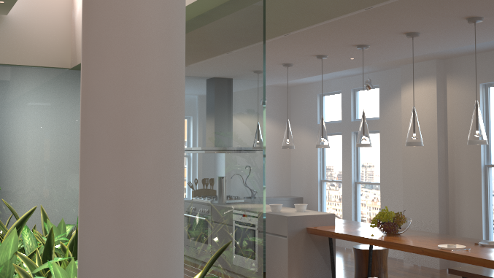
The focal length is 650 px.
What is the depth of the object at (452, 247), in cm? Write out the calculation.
Opposite edges: (437, 246), (466, 246)
Physical size ≈ 23.3 cm
Apparent size = 466 - 437 = 29 px
Distance from the camera = focal length · physical size / apparent size = 650 · 23.3 / 29 = 522.2 cm
